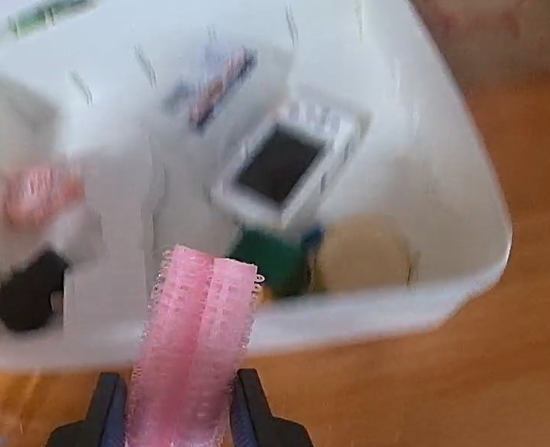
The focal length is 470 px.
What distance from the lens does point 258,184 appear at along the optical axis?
0.268 m

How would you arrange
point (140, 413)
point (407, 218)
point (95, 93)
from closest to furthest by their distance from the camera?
1. point (140, 413)
2. point (407, 218)
3. point (95, 93)

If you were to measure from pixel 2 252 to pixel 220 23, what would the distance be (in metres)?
0.234

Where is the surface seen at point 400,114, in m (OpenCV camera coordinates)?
(0.084, -0.071, 0.295)

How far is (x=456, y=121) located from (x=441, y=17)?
192mm

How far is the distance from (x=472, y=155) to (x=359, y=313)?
3.21 inches

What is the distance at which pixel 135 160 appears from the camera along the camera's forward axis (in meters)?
0.297

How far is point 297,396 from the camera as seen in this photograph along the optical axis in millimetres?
234

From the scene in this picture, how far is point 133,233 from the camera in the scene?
0.899 feet

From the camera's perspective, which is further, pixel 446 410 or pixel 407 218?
pixel 407 218

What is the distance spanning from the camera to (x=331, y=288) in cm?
24.1

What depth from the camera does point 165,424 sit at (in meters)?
0.106

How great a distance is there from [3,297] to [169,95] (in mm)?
175

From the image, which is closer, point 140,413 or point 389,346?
point 140,413

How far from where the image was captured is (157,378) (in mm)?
106

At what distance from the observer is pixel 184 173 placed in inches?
11.38

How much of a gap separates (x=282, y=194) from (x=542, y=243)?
0.520ft

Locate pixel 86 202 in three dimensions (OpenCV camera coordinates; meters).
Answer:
(-0.126, -0.016, 0.298)

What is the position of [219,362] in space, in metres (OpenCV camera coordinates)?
(-0.013, 0.033, 0.107)

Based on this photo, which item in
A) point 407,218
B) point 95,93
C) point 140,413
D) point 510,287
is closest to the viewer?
point 140,413

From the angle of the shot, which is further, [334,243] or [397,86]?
[397,86]

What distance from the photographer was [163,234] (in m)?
0.294

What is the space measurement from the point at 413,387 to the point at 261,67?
0.215m
